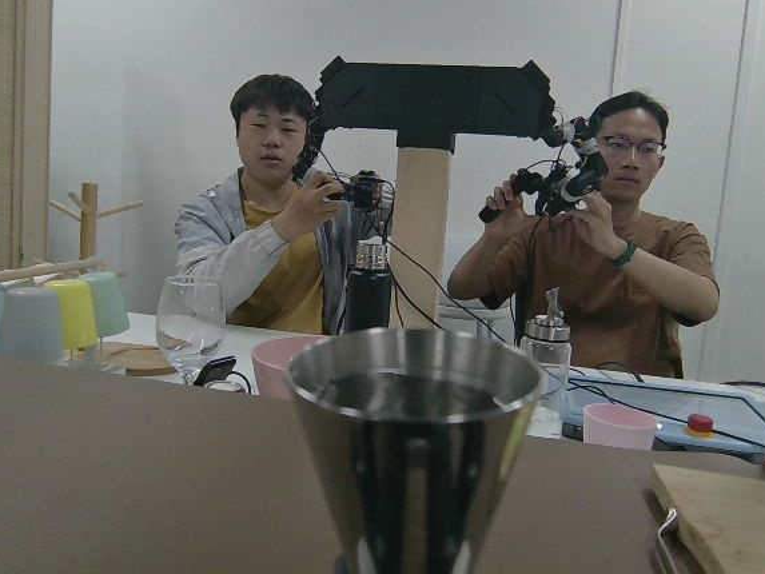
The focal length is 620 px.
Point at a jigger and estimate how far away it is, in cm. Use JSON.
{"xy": [402, 466], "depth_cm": 17.7}
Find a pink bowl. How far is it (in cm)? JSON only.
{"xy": [266, 366], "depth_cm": 72.1}
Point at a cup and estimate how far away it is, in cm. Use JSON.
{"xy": [610, 423], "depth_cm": 69.9}
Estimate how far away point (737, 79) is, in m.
2.179
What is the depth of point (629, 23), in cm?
222.8
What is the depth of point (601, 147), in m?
1.497
